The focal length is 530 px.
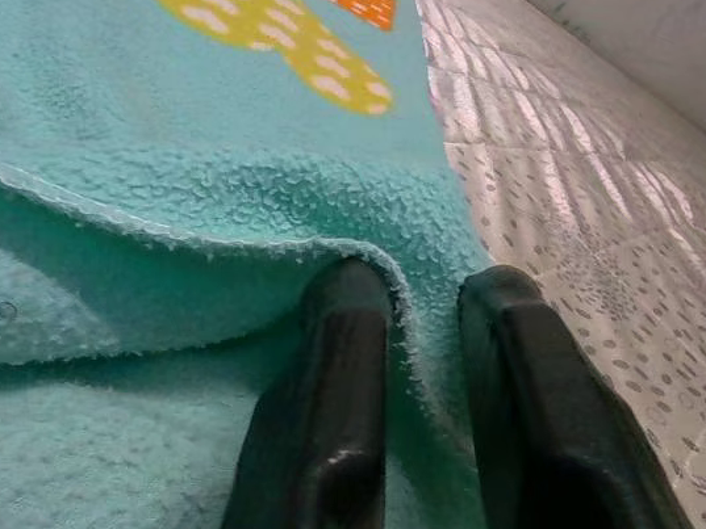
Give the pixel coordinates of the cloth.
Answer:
(353, 232)

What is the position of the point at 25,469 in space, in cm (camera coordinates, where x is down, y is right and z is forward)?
(2.7, -4.3, 7.4)

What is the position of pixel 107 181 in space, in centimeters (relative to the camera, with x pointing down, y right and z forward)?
(-1.5, -4.5, 10.2)

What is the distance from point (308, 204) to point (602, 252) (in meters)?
0.253

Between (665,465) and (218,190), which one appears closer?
(218,190)

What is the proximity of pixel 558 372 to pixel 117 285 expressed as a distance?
0.066 m

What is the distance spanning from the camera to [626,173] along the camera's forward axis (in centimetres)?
49.2

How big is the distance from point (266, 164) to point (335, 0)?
1.001ft

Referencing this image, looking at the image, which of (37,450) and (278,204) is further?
(278,204)

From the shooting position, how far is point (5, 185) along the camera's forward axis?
0.267 feet

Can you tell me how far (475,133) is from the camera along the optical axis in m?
0.337

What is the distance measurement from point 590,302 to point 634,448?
0.680 ft

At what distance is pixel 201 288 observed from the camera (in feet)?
0.302

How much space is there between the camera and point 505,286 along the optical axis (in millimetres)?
85

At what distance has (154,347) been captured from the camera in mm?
93

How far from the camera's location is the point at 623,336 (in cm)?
24.4

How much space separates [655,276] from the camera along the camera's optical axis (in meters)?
0.326
